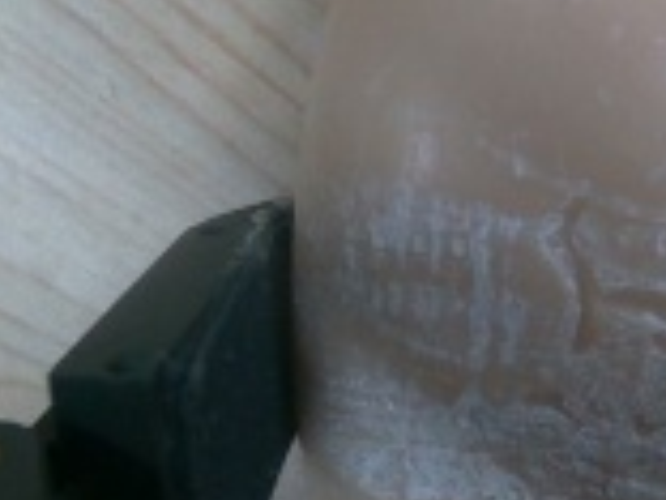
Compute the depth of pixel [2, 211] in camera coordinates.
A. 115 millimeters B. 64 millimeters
A
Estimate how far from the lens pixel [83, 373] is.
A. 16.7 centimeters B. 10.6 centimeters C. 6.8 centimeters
C
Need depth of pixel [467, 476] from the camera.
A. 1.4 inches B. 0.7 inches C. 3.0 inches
C
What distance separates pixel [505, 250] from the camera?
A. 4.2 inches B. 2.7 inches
B
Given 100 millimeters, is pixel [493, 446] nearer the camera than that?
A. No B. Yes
B
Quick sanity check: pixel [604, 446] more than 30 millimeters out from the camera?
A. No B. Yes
B
